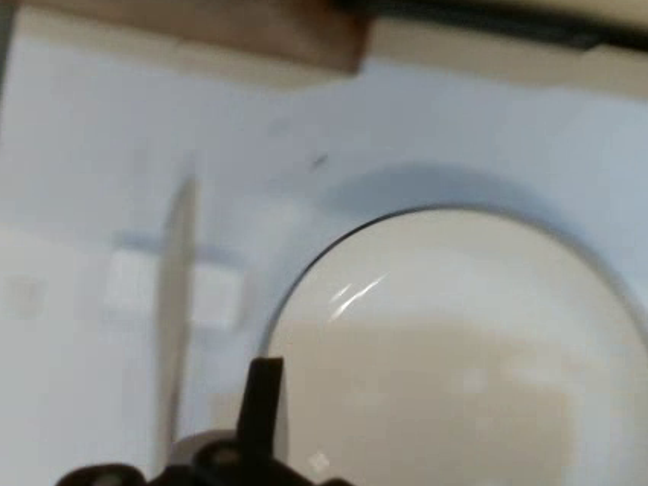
(1) Compute the depth of pixel x=508, y=57 in camera coordinates. (Unit: meters) No need to be exact. Number only.
Solution: 0.45
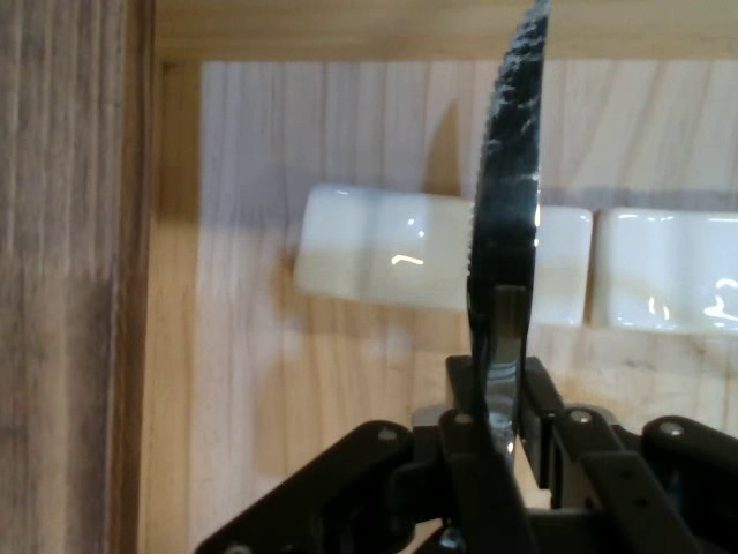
(2) Compute the depth of pixel x=262, y=478 in camera coordinates. (Unit: meters) No need to be exact. Number only.
Solution: 0.28
